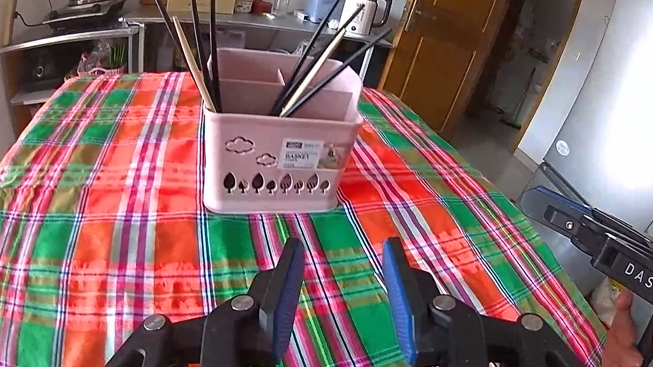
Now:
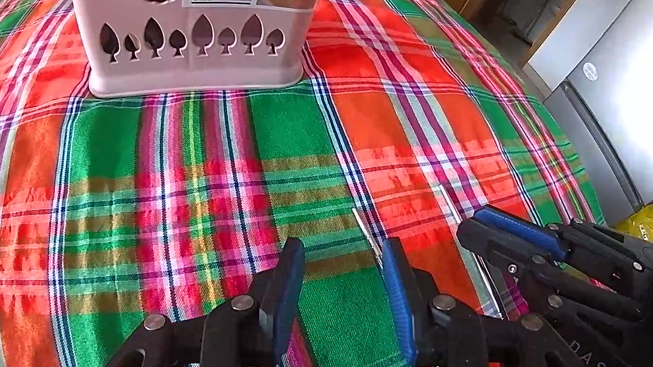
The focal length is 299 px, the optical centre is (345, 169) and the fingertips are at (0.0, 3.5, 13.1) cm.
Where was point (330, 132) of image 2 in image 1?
[357, 235]
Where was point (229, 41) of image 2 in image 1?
[300, 186]
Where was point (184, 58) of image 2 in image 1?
[273, 195]
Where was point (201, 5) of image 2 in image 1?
[288, 168]
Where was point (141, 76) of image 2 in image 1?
[245, 202]
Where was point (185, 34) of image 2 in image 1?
[276, 182]
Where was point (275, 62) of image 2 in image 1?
[324, 197]
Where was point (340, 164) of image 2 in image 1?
[365, 251]
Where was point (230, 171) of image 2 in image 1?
[310, 257]
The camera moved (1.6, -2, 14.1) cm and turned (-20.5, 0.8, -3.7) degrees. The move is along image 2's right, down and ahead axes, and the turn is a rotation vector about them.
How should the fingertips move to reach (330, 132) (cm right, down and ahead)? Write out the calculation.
Same point in image 1: (357, 235)
Lens distortion: small
Corrected for the turn = (357, 235) rotated by (20.5, -0.8, 3.7) degrees = (352, 127)
Shift in x = 352 − 330 = 22 px
Pixels from centre = 352 − 345 = 7 px
Depth = (focal length × move right − pixels from centre × move ahead) / shift = (299 × 1.6 − 7 × 14.1) / 22 = (478.4 − 98.7) / 22 = 379.7 / 22 = 17.3 cm
Right of the camera = (x − centre x) × depth / focal length = (330 − 345) × 17.3 / 299 = -0.9 cm
Down from the camera = (y − centre y) × depth / focal length = (132 − 169) × 17.3 / 299 = -2.1 cm
From the fingertips = (right, down, depth) − fingertips = (-0.9, -2.1, 17.3) − (0.0, 3.5, 13.1) = (-0.9, -5.6, 4.2) cm
Between the fingers? no
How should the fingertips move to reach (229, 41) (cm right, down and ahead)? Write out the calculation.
Same point in image 1: (300, 186)
Lens distortion: too large to triangulate
Depth ≈ 14.5 cm
Right of the camera ≈ -6.4 cm
Down from the camera ≈ -7.1 cm
From the fingertips = (right, down, depth) − fingertips = (-6.4, -7.1, 14.5) − (0.0, 3.5, 13.1) = (-6.4, -10.6, 1.4) cm
Between the fingers? no
